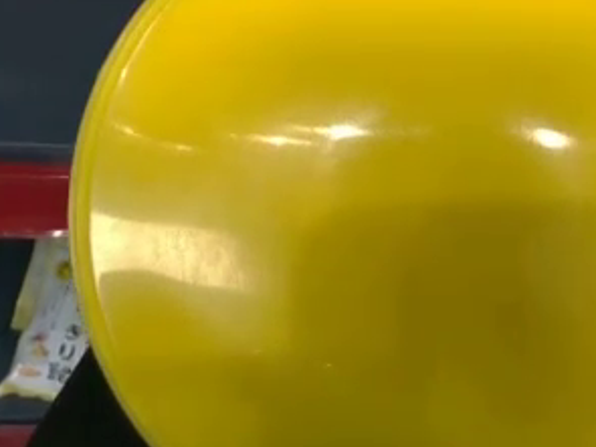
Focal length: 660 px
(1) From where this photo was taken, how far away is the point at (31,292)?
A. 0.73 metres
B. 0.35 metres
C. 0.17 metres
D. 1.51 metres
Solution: A
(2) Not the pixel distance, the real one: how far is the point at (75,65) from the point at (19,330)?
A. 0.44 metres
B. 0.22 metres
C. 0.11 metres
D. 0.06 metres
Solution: A
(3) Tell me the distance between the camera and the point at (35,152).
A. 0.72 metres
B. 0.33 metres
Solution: B
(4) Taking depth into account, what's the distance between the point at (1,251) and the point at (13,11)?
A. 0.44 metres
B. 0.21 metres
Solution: A
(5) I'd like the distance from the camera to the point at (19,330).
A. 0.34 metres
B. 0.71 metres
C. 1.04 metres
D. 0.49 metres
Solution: B
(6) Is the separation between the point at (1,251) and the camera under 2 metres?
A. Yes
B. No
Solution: A
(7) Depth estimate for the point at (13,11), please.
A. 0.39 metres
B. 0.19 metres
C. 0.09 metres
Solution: A
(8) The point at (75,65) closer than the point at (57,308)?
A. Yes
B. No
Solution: A
